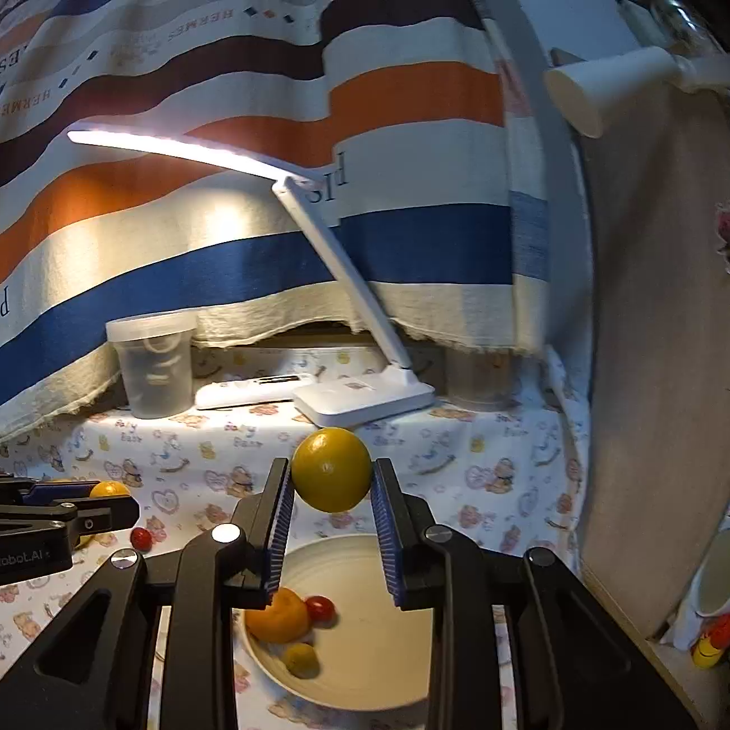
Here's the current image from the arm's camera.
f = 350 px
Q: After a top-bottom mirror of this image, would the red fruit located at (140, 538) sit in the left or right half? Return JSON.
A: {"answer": "left"}
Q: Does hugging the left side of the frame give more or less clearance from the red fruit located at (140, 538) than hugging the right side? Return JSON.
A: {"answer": "less"}
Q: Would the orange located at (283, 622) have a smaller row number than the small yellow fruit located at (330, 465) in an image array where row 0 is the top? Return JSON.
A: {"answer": "no"}
